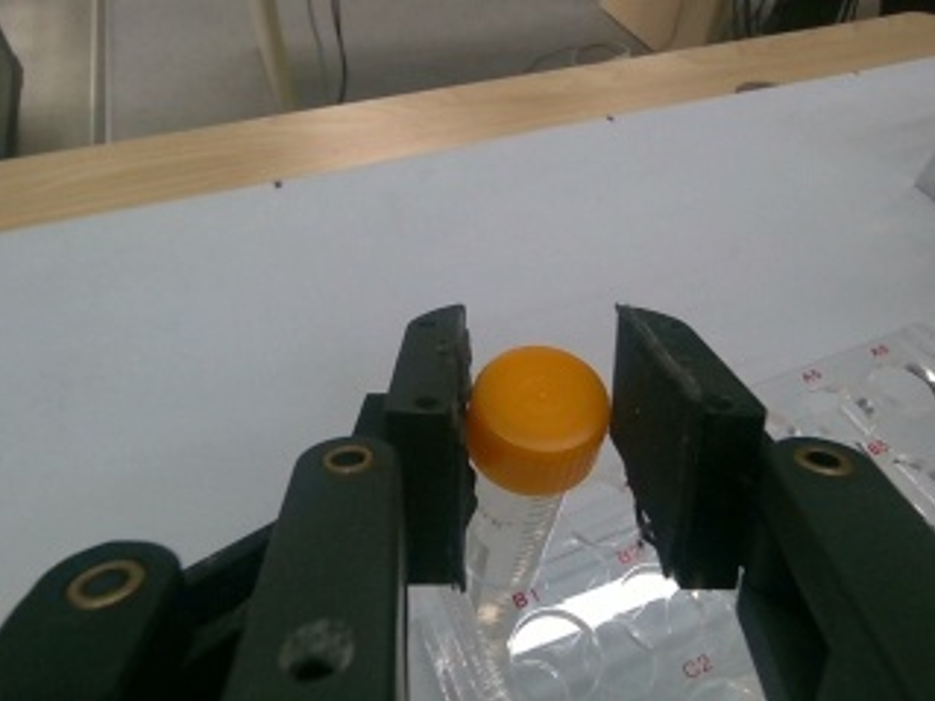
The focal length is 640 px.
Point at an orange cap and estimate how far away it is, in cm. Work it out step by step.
Pixel: (534, 423)
Edge pixels: (519, 490), (554, 350)
Apparent size = √((554 - 519)² + (490 - 350)²) = 144 px
True size ≈ 2.0 cm
Distance = focal length · true size / apparent size = 640 · 2.0 / 144 = 8.9 cm
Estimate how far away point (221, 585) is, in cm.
6.4
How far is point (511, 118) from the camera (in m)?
0.419
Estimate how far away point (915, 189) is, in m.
0.350
